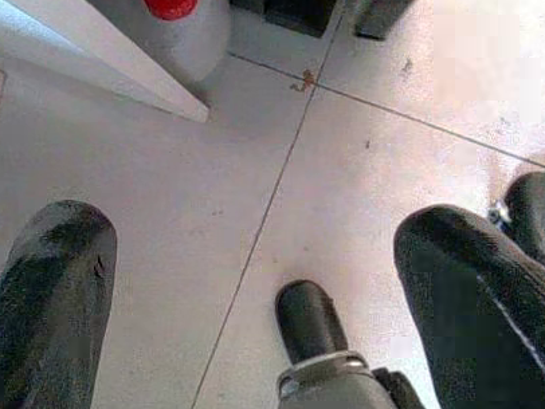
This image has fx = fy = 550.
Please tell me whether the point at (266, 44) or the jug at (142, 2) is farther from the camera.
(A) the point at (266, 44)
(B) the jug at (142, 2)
A
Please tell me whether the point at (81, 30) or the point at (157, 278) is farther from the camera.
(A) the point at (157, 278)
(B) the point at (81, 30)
A
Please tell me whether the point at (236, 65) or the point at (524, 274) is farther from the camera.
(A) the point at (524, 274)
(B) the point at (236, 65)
B
